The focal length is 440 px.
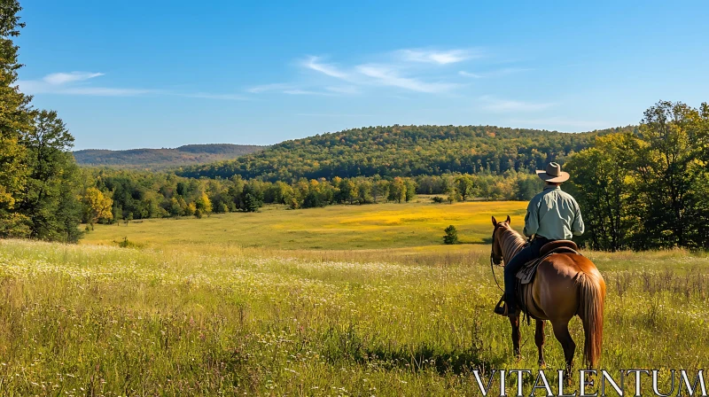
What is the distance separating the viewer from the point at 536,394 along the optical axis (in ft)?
14.9

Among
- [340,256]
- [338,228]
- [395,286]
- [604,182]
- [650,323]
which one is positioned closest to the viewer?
[650,323]

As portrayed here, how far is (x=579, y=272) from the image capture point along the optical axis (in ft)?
16.7

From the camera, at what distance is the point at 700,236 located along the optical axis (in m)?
35.0

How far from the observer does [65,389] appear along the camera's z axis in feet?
13.6

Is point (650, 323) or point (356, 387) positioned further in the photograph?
point (650, 323)

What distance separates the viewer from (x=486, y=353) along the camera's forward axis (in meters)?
5.77

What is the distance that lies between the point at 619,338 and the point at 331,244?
56951 mm

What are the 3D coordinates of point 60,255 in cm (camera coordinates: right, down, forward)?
(-900, 175, 1350)

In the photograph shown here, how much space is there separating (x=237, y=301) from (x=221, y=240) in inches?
2461

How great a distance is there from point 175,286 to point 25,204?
41.0 meters

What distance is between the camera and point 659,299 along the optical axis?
9.39 m

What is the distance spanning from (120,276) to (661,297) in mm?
12039

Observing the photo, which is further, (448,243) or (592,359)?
(448,243)

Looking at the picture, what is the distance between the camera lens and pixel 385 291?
10141 millimetres

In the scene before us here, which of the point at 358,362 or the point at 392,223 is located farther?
the point at 392,223

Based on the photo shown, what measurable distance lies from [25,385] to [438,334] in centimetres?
482

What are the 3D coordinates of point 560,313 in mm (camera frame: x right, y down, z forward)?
(2405, 1339, 5145)

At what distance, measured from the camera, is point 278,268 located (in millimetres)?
14383

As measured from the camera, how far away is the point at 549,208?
5871 mm

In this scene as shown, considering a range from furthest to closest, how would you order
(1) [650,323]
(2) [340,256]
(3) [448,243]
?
1. (3) [448,243]
2. (2) [340,256]
3. (1) [650,323]

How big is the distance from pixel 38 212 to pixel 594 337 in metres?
48.4

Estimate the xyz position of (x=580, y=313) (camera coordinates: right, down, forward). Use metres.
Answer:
(2.60, 1.32, 5.06)
